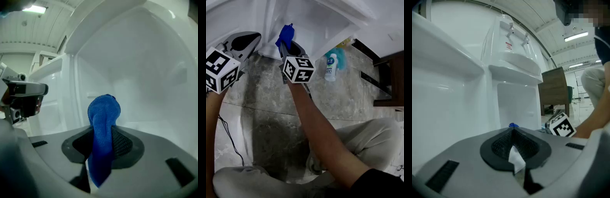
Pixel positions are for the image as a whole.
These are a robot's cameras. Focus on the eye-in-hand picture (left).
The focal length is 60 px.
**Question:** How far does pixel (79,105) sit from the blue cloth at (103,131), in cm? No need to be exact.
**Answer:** 10

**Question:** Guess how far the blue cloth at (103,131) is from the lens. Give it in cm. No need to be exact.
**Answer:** 10

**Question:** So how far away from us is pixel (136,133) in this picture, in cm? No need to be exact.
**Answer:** 7

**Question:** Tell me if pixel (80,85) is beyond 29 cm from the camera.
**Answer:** Nope.

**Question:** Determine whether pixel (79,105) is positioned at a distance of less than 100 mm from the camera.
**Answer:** Nope.

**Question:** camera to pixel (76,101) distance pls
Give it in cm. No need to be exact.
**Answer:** 16

